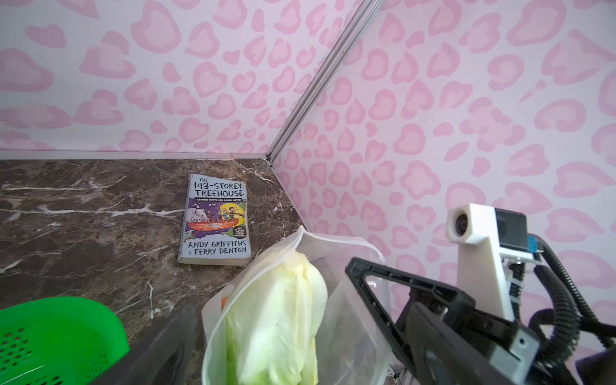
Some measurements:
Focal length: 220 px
Q1. Before grasping the green basket at [63, 336], what lateral and vertical alignment move is needed? Report lengths in cm. Answer in JSON. Count right and up as positive.
A1. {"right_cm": -25.9, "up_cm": -15.1}

Q2. What lateral correction lines the TCP up with the white-green cabbage at [274, 316]? Report lengths in cm. Answer in JSON. Positive means right.
A2. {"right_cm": -1.9}

Q3. find the forward offset of the green basket at [63, 336] from the fingertips along the tool axis
Report lengths in cm. Answer in JSON.
A3. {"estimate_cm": 8.7}

Q4. How far in the gripper's pointing direction does the white-green cabbage at [274, 316] lie beyond the fingertips? Report lengths in cm. Answer in JSON.
A4. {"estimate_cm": 5.6}

